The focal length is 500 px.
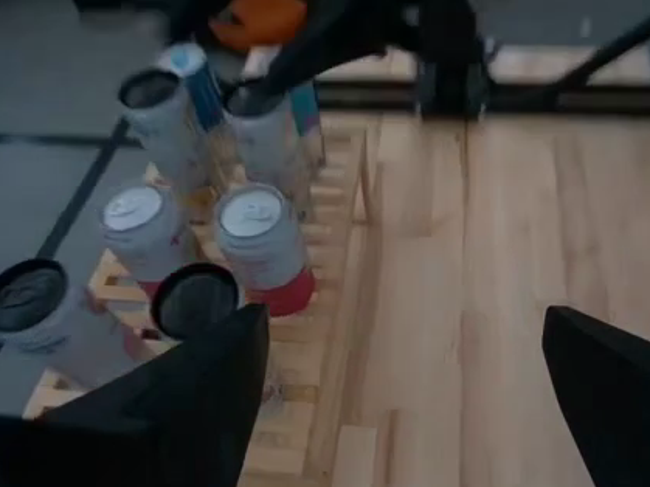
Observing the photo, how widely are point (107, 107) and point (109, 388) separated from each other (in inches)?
105.12

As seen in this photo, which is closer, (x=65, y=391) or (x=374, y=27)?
(x=374, y=27)

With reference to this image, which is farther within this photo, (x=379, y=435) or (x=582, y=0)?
(x=582, y=0)

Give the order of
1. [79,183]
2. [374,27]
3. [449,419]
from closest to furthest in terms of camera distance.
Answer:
1. [374,27]
2. [449,419]
3. [79,183]

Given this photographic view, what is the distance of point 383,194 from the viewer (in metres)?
0.77

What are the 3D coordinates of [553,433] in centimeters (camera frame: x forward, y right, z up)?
(53.0, 25.2, -21.0)

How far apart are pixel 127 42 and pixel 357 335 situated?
2.69m

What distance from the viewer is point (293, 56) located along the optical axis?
0.881 feet

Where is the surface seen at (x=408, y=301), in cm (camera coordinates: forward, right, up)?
(65.4, 11.1, -7.7)

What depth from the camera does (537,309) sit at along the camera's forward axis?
2.034 feet

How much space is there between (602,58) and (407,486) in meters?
0.67

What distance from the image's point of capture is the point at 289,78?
276 mm

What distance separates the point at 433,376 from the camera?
590 mm

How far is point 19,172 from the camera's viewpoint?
226.6 centimetres

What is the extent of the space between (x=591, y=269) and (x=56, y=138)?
2.39 m

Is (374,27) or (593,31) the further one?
(593,31)

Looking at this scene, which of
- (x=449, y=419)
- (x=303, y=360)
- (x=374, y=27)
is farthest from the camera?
(x=449, y=419)

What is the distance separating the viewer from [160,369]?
75 mm

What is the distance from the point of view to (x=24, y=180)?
7.330ft

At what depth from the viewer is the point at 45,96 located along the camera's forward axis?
2.59 m

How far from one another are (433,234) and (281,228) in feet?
1.22

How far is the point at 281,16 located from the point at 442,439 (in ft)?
7.24

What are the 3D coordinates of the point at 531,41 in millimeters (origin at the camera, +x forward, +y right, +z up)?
(2310, 985, 967)
